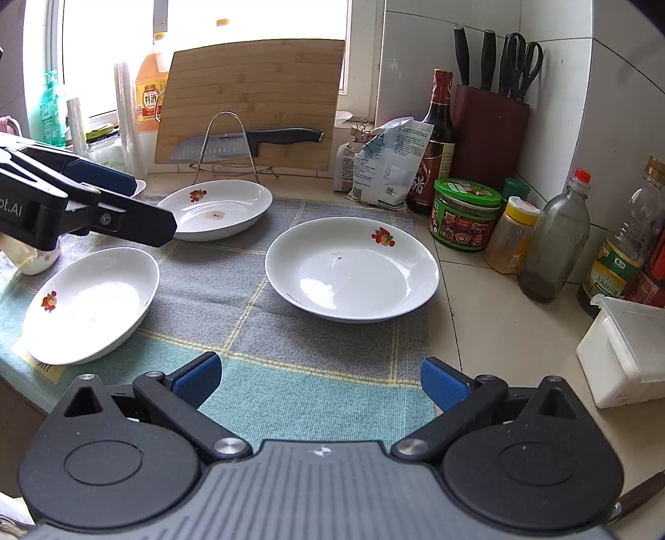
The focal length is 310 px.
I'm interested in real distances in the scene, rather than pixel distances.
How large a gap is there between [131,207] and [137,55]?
71.6 centimetres

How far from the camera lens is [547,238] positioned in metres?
0.296

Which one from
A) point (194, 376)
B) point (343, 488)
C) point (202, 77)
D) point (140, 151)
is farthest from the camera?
point (140, 151)

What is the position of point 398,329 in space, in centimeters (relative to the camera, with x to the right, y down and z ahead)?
(7.1, 4.2, 28.1)

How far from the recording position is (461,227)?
0.386m

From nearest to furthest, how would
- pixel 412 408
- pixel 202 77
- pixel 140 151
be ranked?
pixel 412 408 < pixel 202 77 < pixel 140 151

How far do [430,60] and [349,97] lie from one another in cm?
20.9

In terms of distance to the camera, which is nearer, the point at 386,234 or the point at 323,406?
the point at 323,406

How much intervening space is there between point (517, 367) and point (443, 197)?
0.808 ft

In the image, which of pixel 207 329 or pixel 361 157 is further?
pixel 361 157

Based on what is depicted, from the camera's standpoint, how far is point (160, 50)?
1.564ft

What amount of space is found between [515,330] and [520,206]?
159 millimetres

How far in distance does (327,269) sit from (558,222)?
281mm

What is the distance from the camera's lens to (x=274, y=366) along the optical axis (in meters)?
0.243

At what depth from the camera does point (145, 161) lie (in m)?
0.618

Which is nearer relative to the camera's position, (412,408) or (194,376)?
(194,376)

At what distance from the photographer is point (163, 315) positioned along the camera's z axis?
0.917 ft

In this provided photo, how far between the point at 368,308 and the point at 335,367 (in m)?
0.074

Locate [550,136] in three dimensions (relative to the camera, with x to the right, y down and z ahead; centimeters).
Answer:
(32.0, -20.6, 31.1)

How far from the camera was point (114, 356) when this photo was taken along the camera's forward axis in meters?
0.231

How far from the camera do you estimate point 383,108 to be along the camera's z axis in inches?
19.58

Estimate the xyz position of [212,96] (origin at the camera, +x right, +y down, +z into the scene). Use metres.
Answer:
(-0.203, -0.345, 0.472)

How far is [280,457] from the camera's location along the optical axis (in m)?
0.052
